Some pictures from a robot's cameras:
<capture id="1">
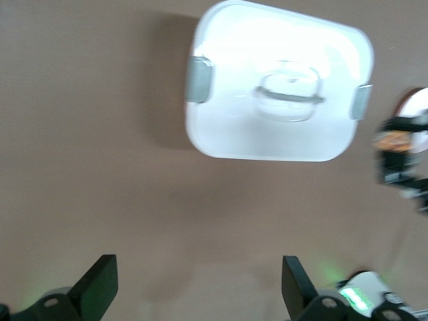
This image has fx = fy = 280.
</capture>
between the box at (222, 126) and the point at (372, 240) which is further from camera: The point at (372, 240), by depth.
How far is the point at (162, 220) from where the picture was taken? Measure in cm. Estimated at 64.2 cm.
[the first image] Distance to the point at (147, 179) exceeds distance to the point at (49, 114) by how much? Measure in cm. Approximately 9.3 cm.
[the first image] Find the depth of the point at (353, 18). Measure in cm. The point at (353, 18) sits about 63.2 cm away.
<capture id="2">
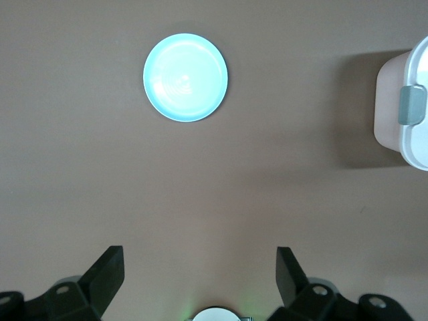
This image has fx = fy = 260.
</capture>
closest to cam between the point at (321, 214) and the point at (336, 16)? The point at (336, 16) is closest.
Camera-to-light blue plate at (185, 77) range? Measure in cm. 57.4 cm, roughly.
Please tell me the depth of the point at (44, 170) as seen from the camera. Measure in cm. 63.8 cm, roughly.
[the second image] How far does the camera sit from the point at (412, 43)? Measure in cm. It's about 55.1 cm away.
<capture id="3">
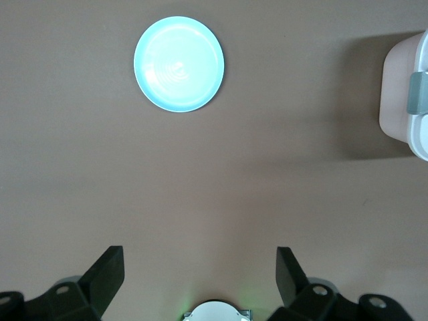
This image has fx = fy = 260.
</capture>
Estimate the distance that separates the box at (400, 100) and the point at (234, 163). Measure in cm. roughly 34.0 cm
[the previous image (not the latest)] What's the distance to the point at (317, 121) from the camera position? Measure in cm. I'd say 59.3 cm.
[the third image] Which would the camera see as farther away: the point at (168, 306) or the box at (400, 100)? My answer is the point at (168, 306).
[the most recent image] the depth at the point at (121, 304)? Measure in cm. I'd estimate 71.7 cm.
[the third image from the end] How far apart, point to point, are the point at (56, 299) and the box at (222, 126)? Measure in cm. Roughly 36.9 cm in a straight line.
